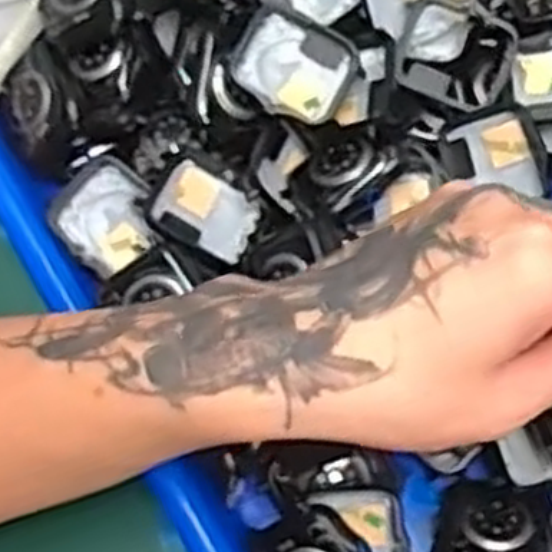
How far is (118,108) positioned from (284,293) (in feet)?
0.439

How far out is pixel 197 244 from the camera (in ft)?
1.317

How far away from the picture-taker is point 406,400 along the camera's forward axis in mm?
300

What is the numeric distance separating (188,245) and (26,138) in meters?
0.078

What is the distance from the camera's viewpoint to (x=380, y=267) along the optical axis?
0.309 m

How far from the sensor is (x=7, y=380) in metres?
0.335

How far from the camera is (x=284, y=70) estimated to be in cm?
41.1

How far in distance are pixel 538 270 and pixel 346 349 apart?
5.8 cm

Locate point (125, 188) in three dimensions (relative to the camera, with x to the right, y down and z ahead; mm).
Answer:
(-56, -33, 418)

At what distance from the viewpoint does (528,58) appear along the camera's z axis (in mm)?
418

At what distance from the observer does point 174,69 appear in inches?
16.58

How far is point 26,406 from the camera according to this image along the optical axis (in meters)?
0.330

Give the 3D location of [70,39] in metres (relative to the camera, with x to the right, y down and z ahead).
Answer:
(-0.076, -0.089, 0.423)

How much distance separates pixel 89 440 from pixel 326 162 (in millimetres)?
142

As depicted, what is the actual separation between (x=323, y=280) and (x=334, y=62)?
0.128m

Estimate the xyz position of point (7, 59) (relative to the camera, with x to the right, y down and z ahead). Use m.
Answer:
(-0.101, -0.082, 0.428)

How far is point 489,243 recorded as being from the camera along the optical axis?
29.7 centimetres

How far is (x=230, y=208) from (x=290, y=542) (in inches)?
5.16
